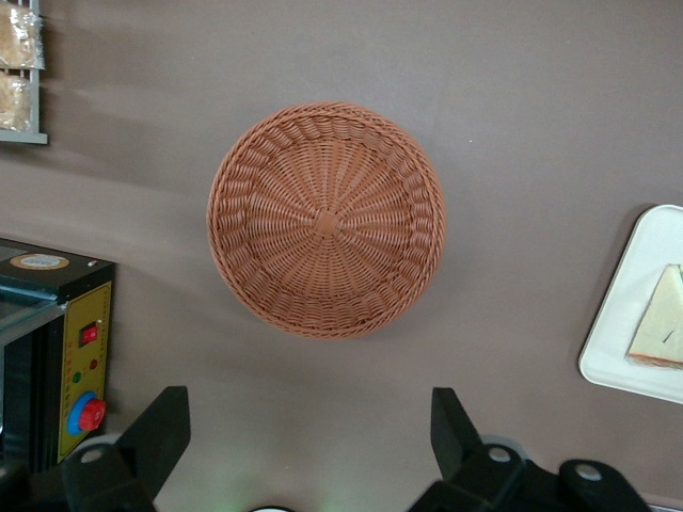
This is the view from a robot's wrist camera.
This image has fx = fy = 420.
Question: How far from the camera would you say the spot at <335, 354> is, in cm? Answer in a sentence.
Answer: The spot at <335, 354> sits 60.9 cm from the camera.

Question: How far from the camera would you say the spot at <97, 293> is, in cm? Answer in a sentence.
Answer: The spot at <97, 293> sits 54.5 cm from the camera.

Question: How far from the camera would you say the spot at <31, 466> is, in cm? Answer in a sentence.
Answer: The spot at <31, 466> sits 52.0 cm from the camera.

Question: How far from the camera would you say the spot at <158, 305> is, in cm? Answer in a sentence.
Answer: The spot at <158, 305> sits 60.0 cm from the camera.

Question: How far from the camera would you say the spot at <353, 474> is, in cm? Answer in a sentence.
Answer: The spot at <353, 474> sits 65.9 cm from the camera.

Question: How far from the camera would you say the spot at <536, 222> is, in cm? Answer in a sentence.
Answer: The spot at <536, 222> sits 55.2 cm from the camera.

